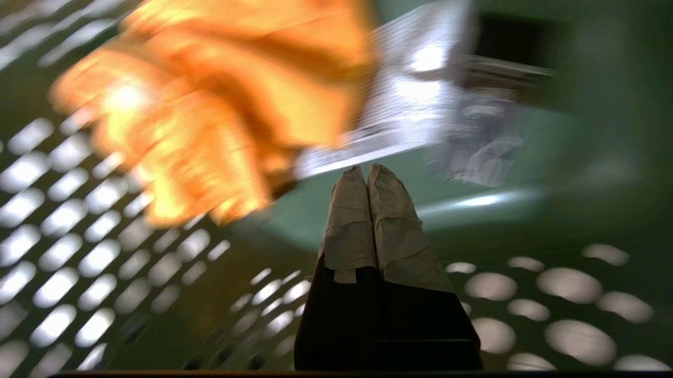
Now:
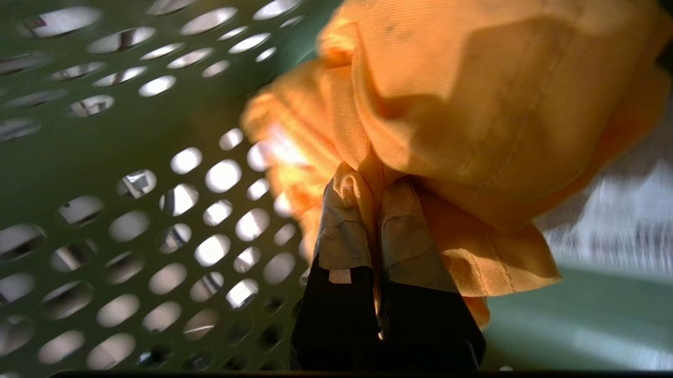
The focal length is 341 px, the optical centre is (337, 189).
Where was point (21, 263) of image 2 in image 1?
out of view
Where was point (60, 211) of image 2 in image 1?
out of view
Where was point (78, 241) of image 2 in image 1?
out of view
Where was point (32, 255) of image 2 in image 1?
out of view
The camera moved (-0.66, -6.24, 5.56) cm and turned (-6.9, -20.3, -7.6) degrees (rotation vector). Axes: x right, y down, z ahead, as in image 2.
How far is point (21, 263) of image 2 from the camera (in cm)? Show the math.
In image 1: out of view, so can't triangulate
Depth: about 16.9 cm
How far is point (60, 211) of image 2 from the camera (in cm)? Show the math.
In image 1: out of view, so can't triangulate
Depth: about 17.4 cm
